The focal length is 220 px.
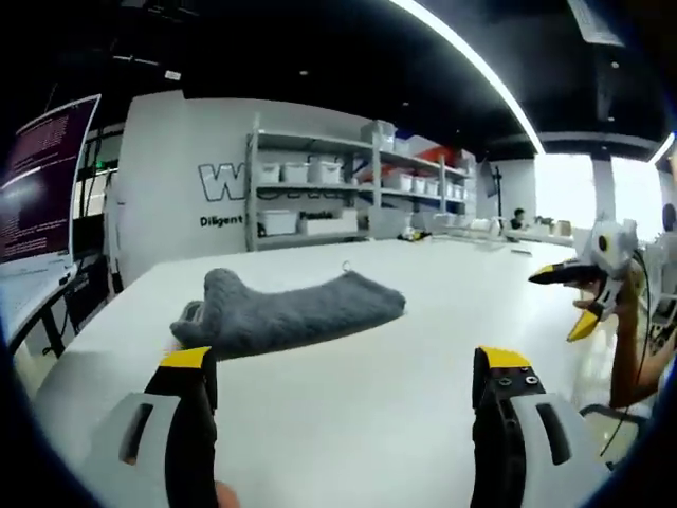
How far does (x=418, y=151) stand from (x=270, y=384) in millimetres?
4719

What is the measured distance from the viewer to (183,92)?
1691 millimetres

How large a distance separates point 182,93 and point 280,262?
111.59 inches

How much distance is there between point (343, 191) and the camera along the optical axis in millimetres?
3168

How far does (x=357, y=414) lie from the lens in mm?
162

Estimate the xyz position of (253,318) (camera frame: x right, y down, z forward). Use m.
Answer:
(-0.124, 0.089, 0.283)

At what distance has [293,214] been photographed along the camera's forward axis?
2480 mm

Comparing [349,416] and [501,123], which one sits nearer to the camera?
[349,416]

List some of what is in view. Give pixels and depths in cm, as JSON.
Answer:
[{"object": "grey folded towel", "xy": [285, 309], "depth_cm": 32.8}]

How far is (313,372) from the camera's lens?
0.23 meters

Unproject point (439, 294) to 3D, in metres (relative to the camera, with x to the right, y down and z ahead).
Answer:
(0.211, 0.091, 0.457)

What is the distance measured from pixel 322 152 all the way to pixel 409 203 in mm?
1920

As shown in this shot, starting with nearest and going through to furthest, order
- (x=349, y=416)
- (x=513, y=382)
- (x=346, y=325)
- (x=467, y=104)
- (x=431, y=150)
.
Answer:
(x=513, y=382)
(x=349, y=416)
(x=346, y=325)
(x=467, y=104)
(x=431, y=150)

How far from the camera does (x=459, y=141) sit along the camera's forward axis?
427.7 cm

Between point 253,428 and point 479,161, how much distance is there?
6.58 metres

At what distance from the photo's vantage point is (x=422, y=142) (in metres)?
4.11

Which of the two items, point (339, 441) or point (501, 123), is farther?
point (501, 123)

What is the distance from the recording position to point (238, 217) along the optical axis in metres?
2.50
